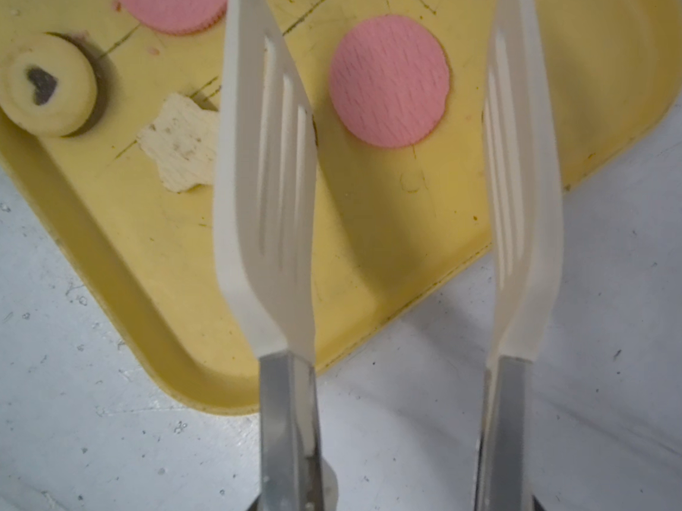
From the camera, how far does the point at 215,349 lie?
153 mm

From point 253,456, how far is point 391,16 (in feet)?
0.53

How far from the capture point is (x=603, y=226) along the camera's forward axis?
0.474 ft

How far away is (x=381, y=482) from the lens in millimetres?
151

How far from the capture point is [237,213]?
0.08 meters

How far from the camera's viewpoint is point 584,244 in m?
0.14

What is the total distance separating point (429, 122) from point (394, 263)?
0.05 metres

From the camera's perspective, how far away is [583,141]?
14.2 centimetres

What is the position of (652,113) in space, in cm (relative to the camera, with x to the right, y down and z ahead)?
(11.3, -4.8, 13.3)

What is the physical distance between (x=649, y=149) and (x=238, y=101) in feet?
0.50

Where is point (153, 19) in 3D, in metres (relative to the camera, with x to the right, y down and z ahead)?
(-0.062, -0.074, 0.150)

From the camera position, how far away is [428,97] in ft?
0.48

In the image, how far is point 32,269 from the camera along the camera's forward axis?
16.1cm

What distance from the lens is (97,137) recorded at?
156 millimetres

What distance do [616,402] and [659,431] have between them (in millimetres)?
22

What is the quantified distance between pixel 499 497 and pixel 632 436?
13.2cm

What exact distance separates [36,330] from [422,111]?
15.9 cm

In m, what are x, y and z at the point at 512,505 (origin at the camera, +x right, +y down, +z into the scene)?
(0.026, 0.035, 0.055)

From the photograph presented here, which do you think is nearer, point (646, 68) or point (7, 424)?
point (646, 68)
